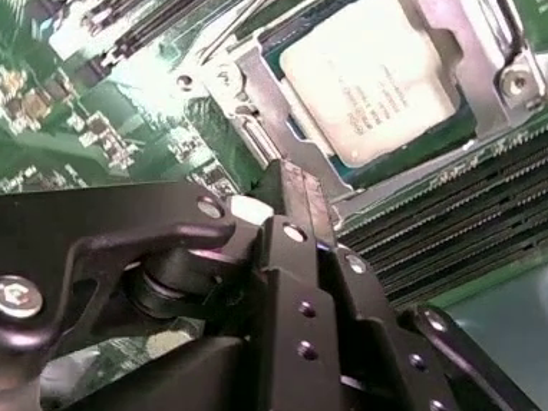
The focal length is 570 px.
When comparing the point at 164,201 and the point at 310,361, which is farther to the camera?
the point at 164,201

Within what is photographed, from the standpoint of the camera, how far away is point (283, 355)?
8.1 centimetres

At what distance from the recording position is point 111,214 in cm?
9.8

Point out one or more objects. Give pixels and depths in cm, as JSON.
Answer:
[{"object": "metal-framed socket", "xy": [478, 16], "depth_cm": 15.7}, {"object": "cpu", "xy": [373, 75], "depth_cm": 16.6}]

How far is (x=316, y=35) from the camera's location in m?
0.16

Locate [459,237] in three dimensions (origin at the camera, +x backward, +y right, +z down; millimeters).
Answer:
(-196, 63, 11)

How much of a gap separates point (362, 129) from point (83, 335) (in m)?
0.11

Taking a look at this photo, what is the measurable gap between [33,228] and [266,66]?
9.9 centimetres

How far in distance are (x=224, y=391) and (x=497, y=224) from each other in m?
0.14

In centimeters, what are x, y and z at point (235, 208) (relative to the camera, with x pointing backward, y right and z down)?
(-13.3, -0.9, 0.1)

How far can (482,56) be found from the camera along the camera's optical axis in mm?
161

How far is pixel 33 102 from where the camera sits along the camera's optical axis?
0.18 metres

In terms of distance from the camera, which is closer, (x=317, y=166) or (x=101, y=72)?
(x=101, y=72)

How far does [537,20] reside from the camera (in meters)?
0.17

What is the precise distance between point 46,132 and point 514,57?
0.476 feet

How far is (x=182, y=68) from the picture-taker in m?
0.17

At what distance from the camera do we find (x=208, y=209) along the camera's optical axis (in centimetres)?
11.7

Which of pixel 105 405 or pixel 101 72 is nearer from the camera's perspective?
pixel 105 405
